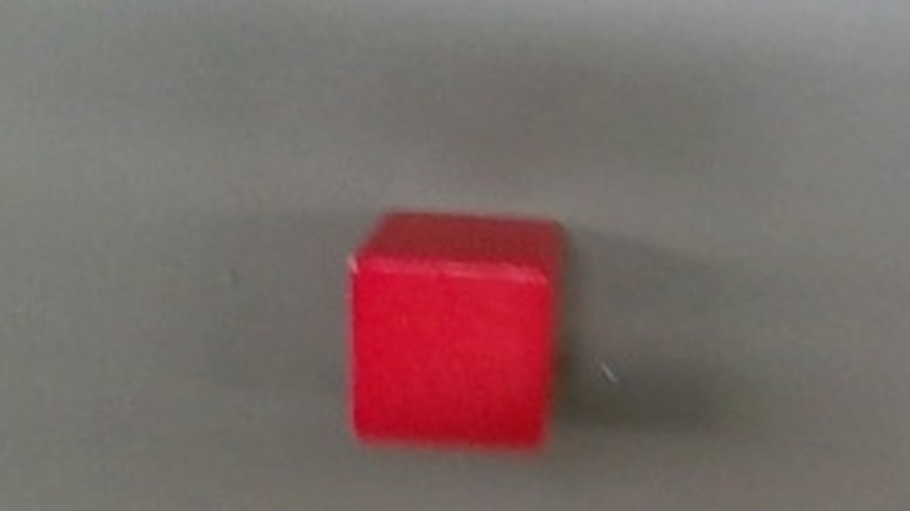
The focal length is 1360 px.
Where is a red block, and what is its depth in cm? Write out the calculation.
Location: (456, 295)
Endpoints: (448, 443), (460, 220)
Apparent span = √((460 − 448)² + (443 − 220)²) = 223 px
Actual span ≈ 5.9 cm
Distance from the camera = focal length × actual span ÷ apparent span = 1360 × 5.9 ÷ 223 = 36.0 cm
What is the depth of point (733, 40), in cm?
36.2
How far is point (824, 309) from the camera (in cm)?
38.3
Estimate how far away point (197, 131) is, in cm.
37.0
